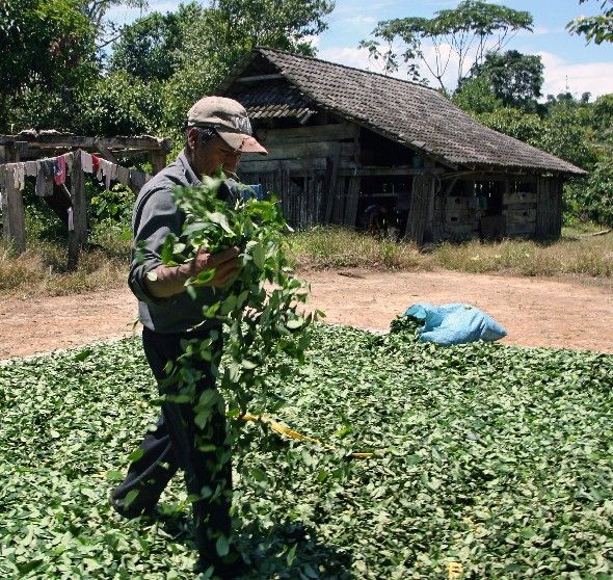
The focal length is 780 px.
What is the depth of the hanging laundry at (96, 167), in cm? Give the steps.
Edge pixels: (95, 154), (98, 180)
Physical size ≈ 39.9 cm
Size in pixels = √((98 − 95)² + (180 − 154)²) = 26 px
Depth = focal length × physical size ÷ size in pixels = 780 × 39.9 ÷ 26 = 1197.0 cm
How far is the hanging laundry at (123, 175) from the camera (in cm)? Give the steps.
Edge pixels: (122, 166), (123, 184)
Physical size ≈ 27.5 cm
Size in pixels = √((123 − 122)² + (184 − 166)²) = 18 px
Depth = focal length × physical size ÷ size in pixels = 780 × 27.5 ÷ 18 = 1191.7 cm
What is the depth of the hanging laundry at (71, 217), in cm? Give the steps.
Edge pixels: (70, 206), (70, 231)
Physical size ≈ 37.4 cm
Size in pixels = 231 − 206 = 25 px
Depth = focal length × physical size ÷ size in pixels = 780 × 37.4 ÷ 25 = 1166.9 cm
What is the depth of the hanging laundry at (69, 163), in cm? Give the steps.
Edge pixels: (67, 152), (69, 175)
Physical size ≈ 34.0 cm
Size in pixels = √((69 − 67)² + (175 − 152)²) = 23 px
Depth = focal length × physical size ÷ size in pixels = 780 × 34.0 ÷ 23 = 1153.0 cm
